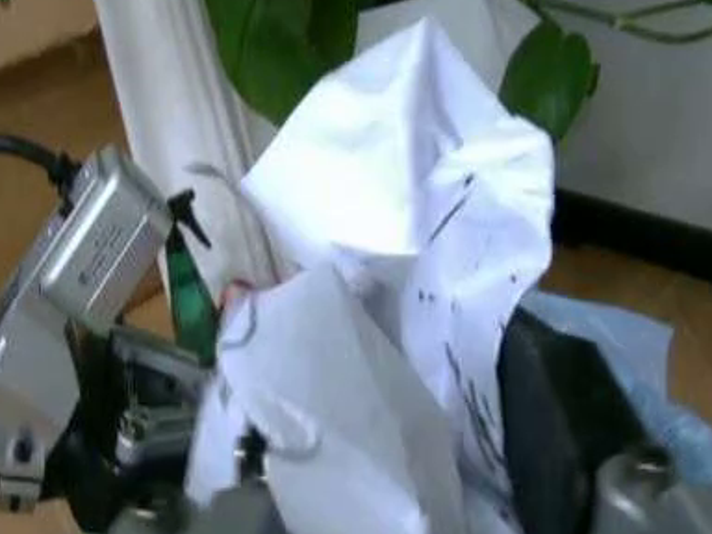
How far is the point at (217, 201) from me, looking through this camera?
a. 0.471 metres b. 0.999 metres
b
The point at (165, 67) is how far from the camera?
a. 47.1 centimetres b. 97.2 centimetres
b
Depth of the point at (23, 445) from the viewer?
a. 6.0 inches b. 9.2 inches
b
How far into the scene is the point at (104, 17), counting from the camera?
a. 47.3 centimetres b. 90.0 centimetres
b
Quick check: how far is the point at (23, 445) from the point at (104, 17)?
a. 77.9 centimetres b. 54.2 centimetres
a
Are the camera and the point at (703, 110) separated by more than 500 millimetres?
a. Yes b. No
a
